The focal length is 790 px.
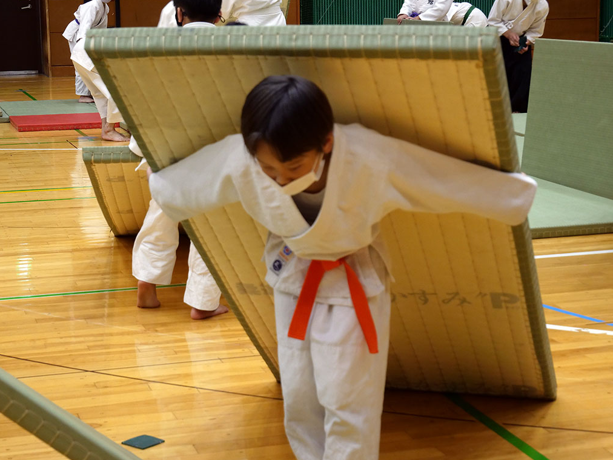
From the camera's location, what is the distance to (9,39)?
39.1 feet

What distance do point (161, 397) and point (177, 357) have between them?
26 cm

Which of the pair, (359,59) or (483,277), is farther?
(483,277)

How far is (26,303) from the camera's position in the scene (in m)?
2.68

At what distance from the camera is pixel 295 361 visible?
4.58 feet

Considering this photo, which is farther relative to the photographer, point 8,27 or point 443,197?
point 8,27

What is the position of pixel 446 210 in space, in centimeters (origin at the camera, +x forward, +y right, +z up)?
(128, 23, 3)

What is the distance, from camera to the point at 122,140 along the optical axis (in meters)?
6.10

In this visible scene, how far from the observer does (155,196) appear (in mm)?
1470

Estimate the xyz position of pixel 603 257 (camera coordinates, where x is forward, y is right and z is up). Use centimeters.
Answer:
(309, 116, -11)

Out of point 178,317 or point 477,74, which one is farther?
point 178,317

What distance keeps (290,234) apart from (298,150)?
19cm

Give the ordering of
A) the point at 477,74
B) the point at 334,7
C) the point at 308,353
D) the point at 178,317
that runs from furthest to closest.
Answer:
the point at 334,7
the point at 178,317
the point at 308,353
the point at 477,74

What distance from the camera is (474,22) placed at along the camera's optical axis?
722 cm

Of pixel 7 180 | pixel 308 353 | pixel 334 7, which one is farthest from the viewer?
pixel 334 7

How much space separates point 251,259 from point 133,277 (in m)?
1.42

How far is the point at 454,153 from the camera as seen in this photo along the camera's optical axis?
4.30 ft

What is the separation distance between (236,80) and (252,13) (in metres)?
2.05

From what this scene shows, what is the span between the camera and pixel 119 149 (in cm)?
320

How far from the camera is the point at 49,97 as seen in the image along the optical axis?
361 inches

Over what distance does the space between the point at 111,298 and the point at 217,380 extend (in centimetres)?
85

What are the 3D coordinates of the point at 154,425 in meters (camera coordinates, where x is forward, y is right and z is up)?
(1.80, -0.35, -0.44)

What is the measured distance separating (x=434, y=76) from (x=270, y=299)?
730 millimetres
